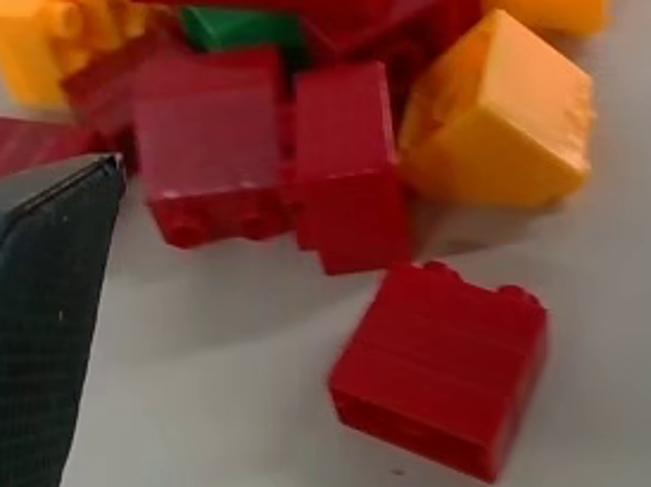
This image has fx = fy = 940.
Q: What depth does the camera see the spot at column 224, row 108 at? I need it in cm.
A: 19.3 centimeters
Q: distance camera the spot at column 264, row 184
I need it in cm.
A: 18.0 centimeters
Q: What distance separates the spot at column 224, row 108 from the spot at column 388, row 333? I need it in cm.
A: 6.2 centimeters
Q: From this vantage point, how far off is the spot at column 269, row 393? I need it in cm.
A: 17.5 centimeters
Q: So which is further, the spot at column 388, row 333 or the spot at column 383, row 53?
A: the spot at column 383, row 53
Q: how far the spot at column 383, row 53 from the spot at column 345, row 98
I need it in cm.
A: 1.7 centimeters
